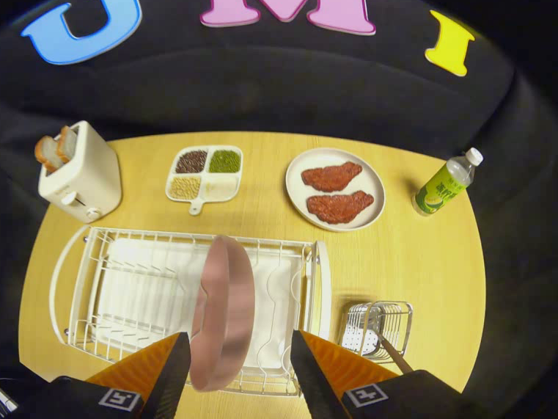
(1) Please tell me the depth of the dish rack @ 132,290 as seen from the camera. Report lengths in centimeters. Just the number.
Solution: 34.8
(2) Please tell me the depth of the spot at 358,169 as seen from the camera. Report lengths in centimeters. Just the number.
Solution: 51.9
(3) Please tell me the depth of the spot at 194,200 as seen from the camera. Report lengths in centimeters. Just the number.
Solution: 46.3
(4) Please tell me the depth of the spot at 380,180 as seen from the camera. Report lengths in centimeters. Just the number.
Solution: 48.9
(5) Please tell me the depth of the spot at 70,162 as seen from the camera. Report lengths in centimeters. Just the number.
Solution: 30.9
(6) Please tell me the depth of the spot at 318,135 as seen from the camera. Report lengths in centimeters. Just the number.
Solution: 66.3
